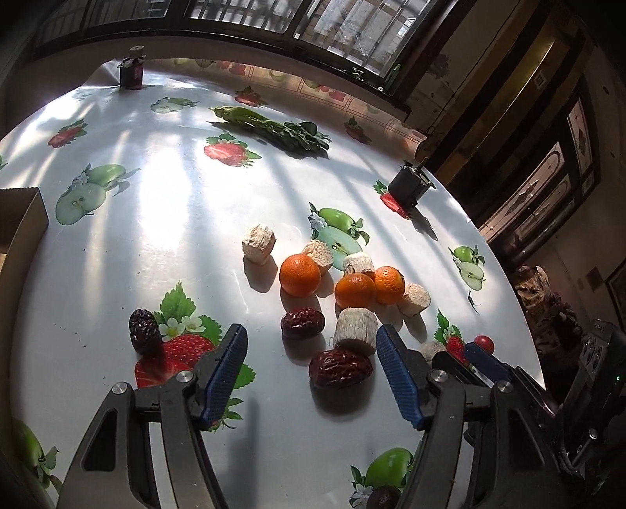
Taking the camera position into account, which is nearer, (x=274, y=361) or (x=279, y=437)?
(x=279, y=437)

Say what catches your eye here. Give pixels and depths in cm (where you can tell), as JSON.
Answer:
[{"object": "small dark bottle", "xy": [131, 73]}, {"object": "cardboard box", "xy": [24, 223]}, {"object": "large date", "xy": [339, 368], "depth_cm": 13.7}]

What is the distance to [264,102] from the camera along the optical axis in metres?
0.423

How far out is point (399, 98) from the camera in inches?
40.19

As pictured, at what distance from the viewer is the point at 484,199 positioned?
1.231 meters

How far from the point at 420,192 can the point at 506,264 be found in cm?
354.3

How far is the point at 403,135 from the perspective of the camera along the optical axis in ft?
1.807

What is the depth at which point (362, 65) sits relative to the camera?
37.14 inches

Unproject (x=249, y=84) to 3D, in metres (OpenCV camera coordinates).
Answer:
(-0.143, -0.406, 0.420)

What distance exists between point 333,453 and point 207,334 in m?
0.113

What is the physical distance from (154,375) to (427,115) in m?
1.568

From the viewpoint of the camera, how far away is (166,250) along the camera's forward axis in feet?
0.513

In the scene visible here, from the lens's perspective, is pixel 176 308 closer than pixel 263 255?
Yes

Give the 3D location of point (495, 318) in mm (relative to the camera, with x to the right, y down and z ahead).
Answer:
(292, 86, 294)

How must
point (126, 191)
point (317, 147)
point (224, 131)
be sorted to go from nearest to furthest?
point (126, 191) < point (224, 131) < point (317, 147)

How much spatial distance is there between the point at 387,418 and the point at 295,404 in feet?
0.248

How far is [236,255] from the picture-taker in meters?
0.182

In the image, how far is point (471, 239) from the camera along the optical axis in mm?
383
